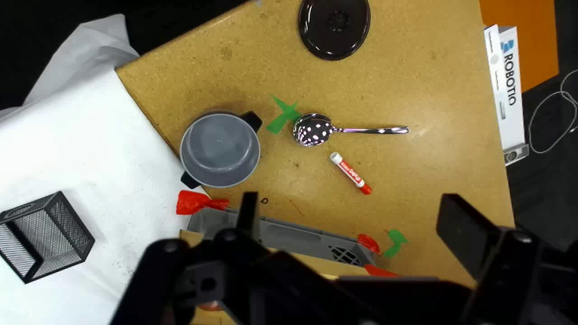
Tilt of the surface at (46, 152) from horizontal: 0 degrees
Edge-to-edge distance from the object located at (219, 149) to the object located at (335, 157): 14.5 cm
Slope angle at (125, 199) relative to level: 2 degrees
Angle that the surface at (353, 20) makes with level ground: 7 degrees
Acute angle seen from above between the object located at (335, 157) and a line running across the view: 46 degrees
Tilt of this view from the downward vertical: 25 degrees
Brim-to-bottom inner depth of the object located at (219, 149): 5.6 cm
